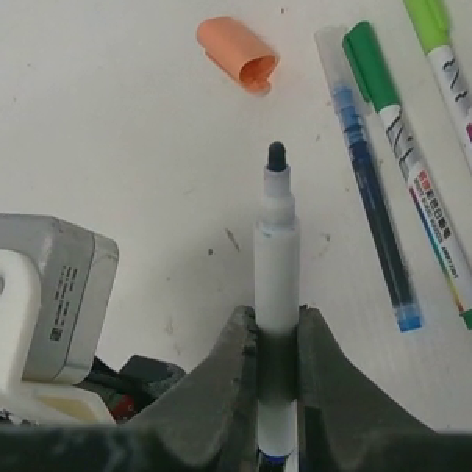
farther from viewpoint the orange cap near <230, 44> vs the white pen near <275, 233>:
orange cap
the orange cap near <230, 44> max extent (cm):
4
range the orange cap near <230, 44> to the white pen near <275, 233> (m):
0.20
